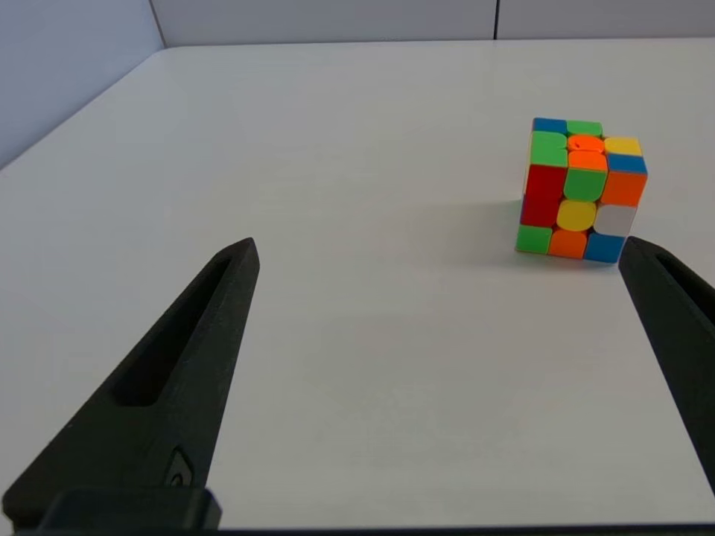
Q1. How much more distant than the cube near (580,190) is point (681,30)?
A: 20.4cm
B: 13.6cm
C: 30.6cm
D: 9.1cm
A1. C

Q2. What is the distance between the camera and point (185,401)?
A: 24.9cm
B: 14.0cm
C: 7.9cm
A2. C

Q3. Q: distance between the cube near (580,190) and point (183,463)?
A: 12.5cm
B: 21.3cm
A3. B

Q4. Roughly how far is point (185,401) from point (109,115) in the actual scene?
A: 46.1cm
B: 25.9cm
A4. A

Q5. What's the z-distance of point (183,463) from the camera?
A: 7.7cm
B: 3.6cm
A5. A

